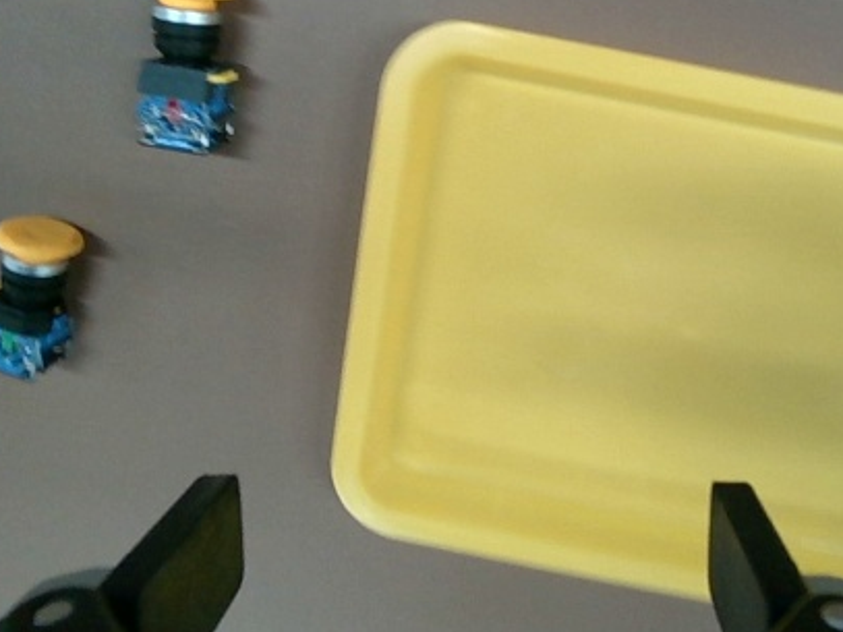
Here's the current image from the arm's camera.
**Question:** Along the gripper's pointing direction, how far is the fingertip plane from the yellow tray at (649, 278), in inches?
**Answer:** I'd say 9.5 inches.

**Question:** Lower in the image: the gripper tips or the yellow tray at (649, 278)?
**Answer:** In the image, the gripper tips appear lower than the yellow tray at (649, 278).

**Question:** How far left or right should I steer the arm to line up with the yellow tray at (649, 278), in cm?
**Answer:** Estimate: 6.9 centimetres to the right.

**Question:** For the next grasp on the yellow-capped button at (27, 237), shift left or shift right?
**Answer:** Left, judging by the image.

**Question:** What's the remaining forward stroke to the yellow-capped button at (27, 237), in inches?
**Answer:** The yellow-capped button at (27, 237): 9.2 inches.

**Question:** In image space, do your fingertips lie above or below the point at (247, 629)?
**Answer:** The fingertips appear above the point at (247, 629) in the photo.

